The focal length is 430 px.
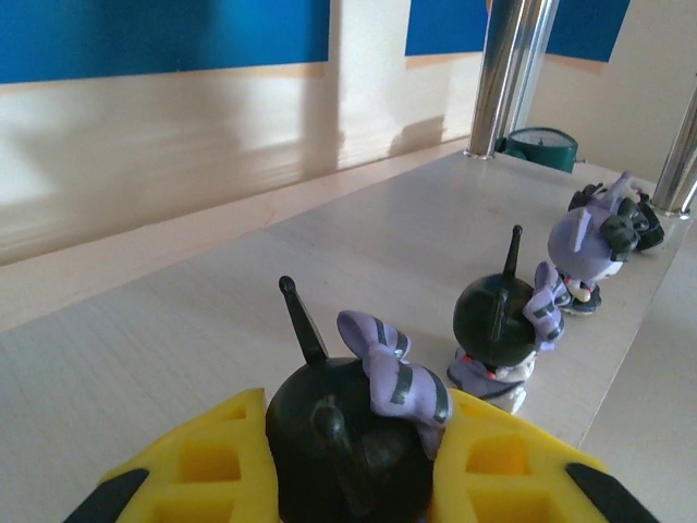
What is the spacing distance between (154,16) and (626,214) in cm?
35.7

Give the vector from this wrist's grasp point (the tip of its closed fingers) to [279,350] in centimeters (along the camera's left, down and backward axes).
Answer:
(3.1, 0.3, -8.7)

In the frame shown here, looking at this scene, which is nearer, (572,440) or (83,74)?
(572,440)

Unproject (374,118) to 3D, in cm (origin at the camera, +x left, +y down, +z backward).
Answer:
(-3.2, -18.3, -54.9)

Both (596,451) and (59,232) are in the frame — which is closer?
(596,451)

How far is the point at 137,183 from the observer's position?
0.382 metres

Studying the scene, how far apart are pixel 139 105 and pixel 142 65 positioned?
31 millimetres

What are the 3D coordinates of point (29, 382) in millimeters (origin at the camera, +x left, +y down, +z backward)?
(120, 46, -159)

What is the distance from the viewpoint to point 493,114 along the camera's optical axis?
1.277 ft

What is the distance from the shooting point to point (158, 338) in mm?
183

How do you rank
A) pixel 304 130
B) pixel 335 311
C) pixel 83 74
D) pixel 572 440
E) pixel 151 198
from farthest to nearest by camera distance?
pixel 304 130 > pixel 151 198 > pixel 83 74 > pixel 335 311 > pixel 572 440

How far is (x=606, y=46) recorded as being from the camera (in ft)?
2.029

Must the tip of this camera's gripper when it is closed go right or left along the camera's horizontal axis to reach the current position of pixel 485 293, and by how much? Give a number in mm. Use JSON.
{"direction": "right", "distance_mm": 45}

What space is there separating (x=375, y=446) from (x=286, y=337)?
122 mm

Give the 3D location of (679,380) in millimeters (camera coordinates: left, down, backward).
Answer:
(-208, 75, -267)

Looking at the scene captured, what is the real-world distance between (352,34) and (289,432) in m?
0.487

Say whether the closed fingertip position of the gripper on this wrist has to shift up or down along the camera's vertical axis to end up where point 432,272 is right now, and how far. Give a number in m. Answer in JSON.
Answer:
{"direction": "up", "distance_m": 0.028}

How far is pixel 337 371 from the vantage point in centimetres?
8.1

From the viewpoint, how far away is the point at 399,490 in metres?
0.069

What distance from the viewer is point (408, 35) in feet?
1.739

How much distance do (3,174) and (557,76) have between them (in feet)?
2.393

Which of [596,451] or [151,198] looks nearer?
[596,451]

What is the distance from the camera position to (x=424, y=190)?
1.106ft

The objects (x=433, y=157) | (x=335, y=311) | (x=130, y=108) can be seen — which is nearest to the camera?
(x=335, y=311)

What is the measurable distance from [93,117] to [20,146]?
2.16 inches

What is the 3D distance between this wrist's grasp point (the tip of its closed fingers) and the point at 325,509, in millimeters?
26

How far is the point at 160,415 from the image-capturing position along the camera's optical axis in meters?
0.150
